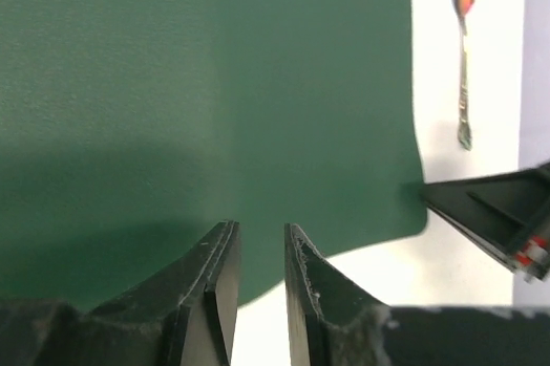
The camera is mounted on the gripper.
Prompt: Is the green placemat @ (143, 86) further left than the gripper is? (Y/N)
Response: Y

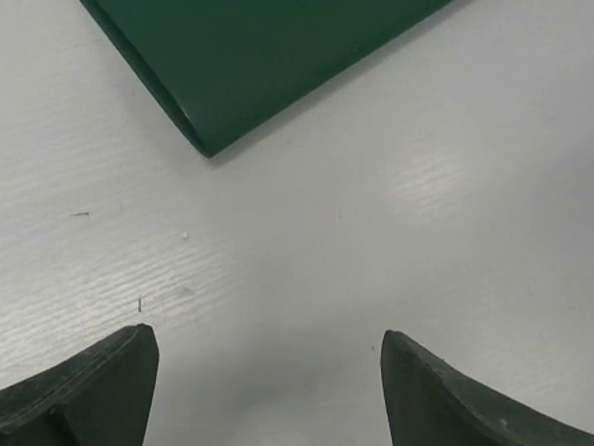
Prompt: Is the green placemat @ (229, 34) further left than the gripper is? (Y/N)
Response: Y

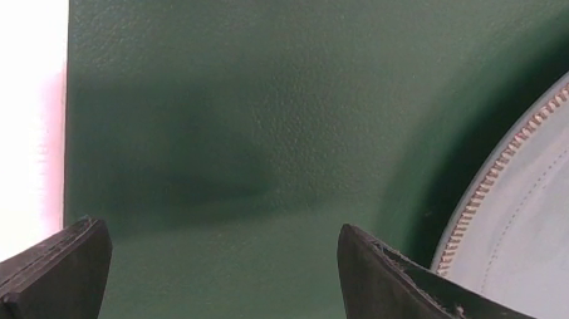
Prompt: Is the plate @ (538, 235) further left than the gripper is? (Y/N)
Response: N

